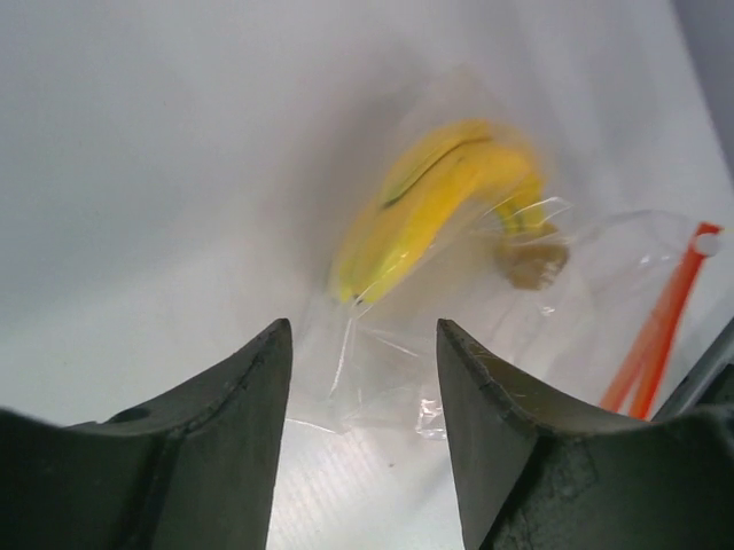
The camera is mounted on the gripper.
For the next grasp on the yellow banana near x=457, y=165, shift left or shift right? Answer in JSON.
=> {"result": "right"}
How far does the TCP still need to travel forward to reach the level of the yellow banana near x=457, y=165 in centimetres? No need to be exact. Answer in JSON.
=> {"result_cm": 12}
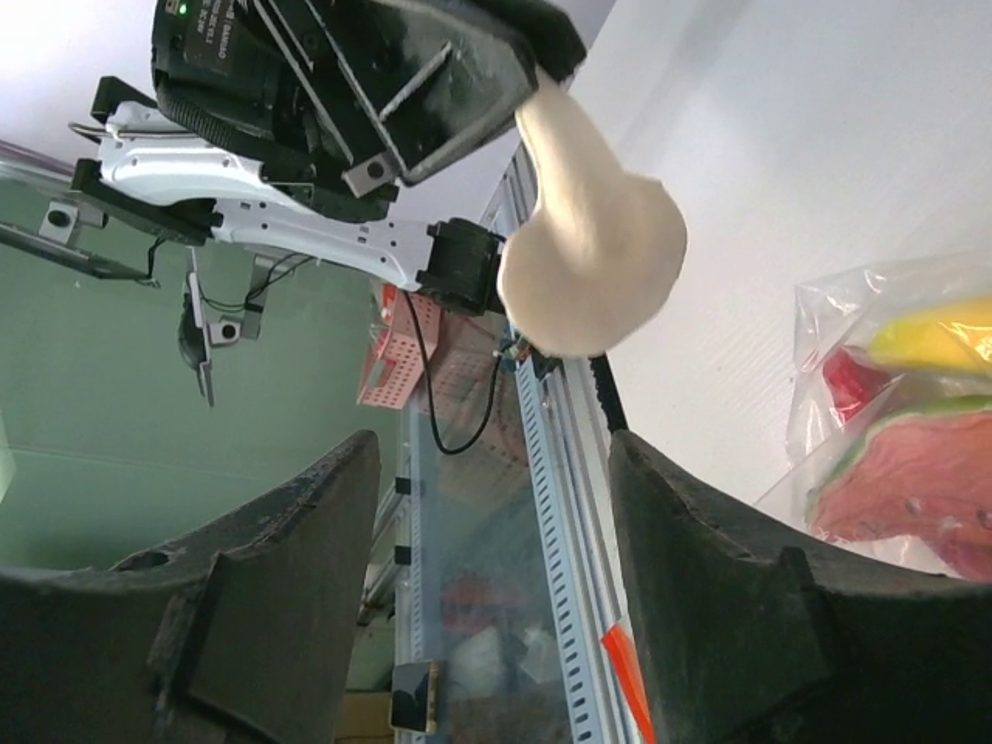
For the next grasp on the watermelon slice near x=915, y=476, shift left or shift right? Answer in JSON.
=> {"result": "right"}
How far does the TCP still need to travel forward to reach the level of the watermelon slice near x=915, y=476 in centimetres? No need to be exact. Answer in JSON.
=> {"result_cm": 3}
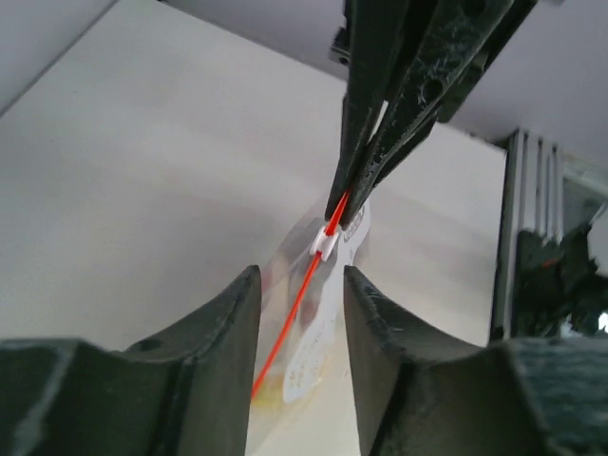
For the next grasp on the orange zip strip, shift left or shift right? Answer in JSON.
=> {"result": "right"}
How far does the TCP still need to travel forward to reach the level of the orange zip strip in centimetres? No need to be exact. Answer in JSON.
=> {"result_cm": 3}
